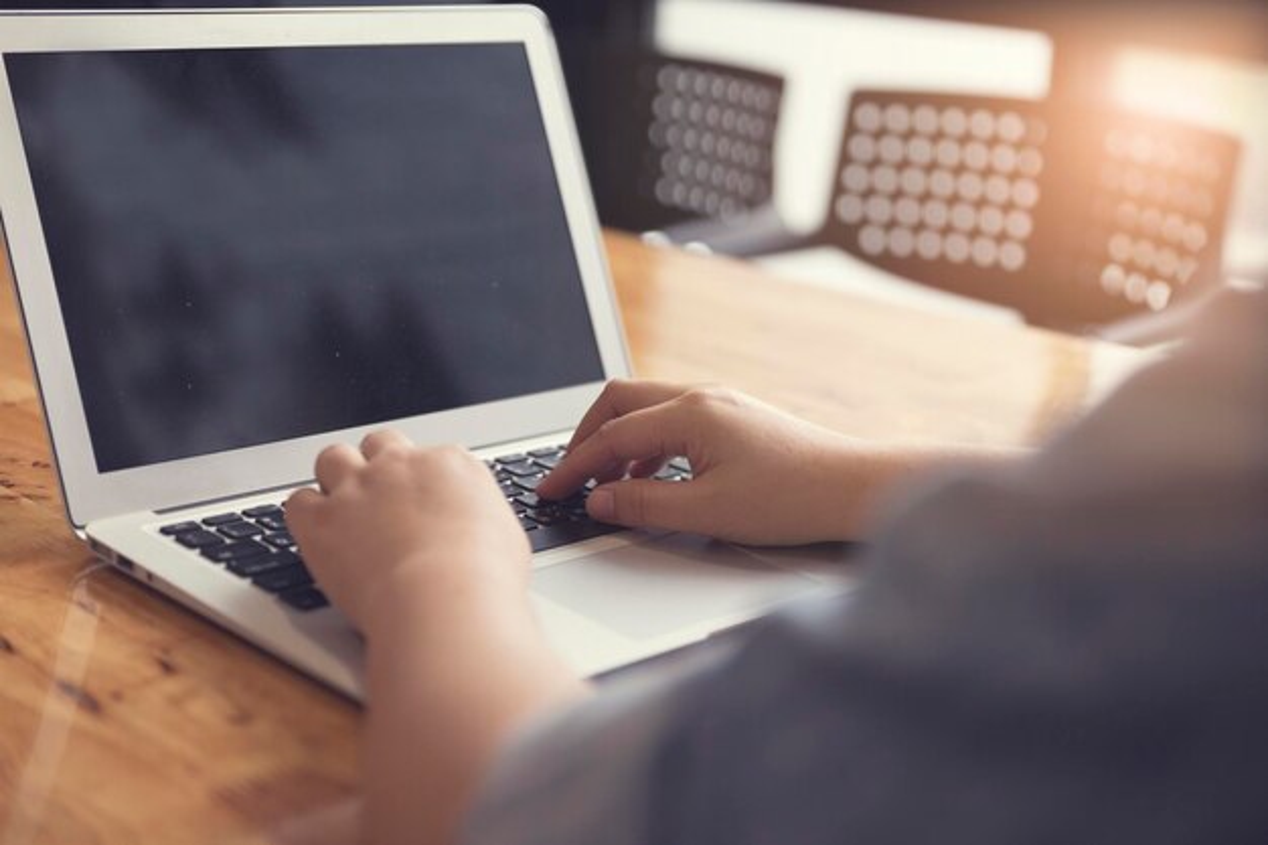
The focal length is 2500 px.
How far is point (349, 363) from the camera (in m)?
1.24
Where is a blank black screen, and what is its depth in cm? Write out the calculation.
Position in the image: (296, 240)
Endpoints: (41, 219), (572, 256)
Apparent size = sqrt((572 - 41)^2 + (256 - 219)^2) = 532 px
Actual size: about 26.1 cm
Depth = focal length * actual size / apparent size = 2500 * 26.1 / 532 = 122.7 cm
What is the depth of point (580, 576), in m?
1.10
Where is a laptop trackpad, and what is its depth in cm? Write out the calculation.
Position in the image: (667, 584)
Endpoints: (533, 588), (815, 582)
Apparent size = sqrt((815 - 533)^2 + (588 - 582)^2) = 282 px
Actual size: about 12.4 cm
Depth = focal length * actual size / apparent size = 2500 * 12.4 / 282 = 109.9 cm
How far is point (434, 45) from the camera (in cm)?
131.5
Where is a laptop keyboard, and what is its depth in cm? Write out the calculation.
Position in the image: (292, 580)
Endpoints: (167, 535), (689, 475)
Apparent size = sqrt((689 - 167)^2 + (535 - 475)^2) = 525 px
Actual size: about 23.6 cm
Depth = focal length * actual size / apparent size = 2500 * 23.6 / 525 = 112.4 cm
